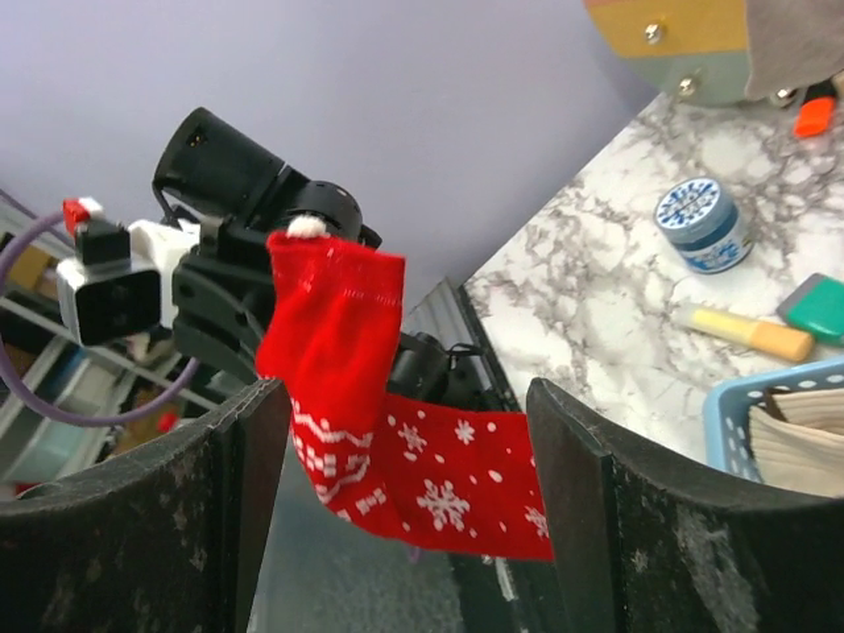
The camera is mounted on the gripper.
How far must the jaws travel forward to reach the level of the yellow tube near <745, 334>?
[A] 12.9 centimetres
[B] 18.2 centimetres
[B]
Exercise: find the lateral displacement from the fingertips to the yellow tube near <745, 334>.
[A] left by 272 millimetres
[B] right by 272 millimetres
[B]
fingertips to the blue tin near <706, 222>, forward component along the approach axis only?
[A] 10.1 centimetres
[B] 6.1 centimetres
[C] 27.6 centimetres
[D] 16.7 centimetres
[C]
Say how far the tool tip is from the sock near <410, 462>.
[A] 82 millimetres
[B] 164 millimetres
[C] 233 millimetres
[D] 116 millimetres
[A]
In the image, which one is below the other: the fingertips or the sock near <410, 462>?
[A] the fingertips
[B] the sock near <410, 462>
[B]
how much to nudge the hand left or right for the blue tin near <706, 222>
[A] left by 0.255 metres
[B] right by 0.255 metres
[B]
